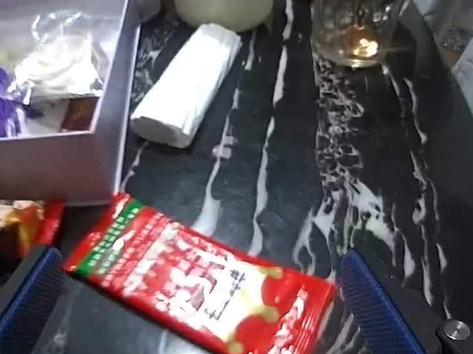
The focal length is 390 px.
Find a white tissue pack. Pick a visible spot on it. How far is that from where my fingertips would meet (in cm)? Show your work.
Where the fingertips would meet: pixel (205, 245), depth ~ 12.9 cm
White tissue pack: pixel (189, 95), depth ~ 27.5 cm
Ahead = object depth - fingertip depth = 27.5 - 12.9 = 14.6 cm
Right of the fingertips ~ -1.0 cm
Down from the fingertips ~ -6.6 cm
Straight-line distance = sqrt(ahead**2 + right**2 + down**2) = sqrt(14.6**2 + (-1.0)**2 + (-6.6)**2) = 16.1 cm
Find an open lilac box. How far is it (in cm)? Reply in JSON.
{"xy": [7, 162], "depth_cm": 20.3}
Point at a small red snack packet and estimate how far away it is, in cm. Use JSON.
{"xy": [1, 225], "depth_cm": 18.4}
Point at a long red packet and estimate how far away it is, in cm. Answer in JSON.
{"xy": [205, 286], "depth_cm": 18.3}
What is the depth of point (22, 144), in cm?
19.5
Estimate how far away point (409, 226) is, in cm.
21.1
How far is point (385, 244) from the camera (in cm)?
20.4
